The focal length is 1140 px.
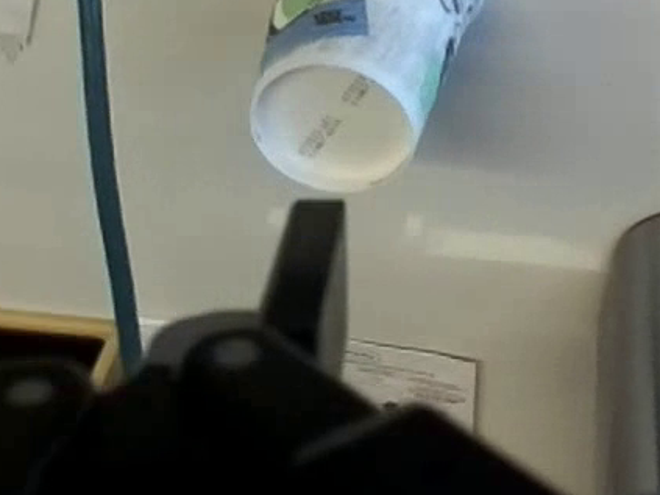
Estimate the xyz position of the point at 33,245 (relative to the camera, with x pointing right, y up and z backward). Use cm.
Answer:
(-16.3, 0.2, -65.8)

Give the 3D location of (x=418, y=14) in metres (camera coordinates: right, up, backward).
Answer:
(0.033, 0.086, -0.418)

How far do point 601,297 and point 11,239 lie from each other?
325mm

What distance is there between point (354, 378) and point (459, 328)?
75 mm

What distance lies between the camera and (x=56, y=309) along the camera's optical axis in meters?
0.694

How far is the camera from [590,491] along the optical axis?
0.713 meters

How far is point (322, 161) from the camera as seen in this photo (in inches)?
16.70

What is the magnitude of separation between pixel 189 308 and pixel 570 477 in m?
0.253

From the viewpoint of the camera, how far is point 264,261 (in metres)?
0.630

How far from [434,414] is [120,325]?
0.377 m

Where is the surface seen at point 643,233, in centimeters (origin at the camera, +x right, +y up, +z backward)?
(15.4, 0.7, -55.2)

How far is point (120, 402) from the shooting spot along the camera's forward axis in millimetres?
120

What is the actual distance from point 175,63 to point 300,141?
148mm

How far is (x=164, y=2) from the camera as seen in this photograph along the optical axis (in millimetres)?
521

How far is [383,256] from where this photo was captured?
0.610 m

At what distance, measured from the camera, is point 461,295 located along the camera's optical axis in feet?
2.033

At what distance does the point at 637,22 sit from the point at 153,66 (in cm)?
22.8

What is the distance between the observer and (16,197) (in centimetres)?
63.2
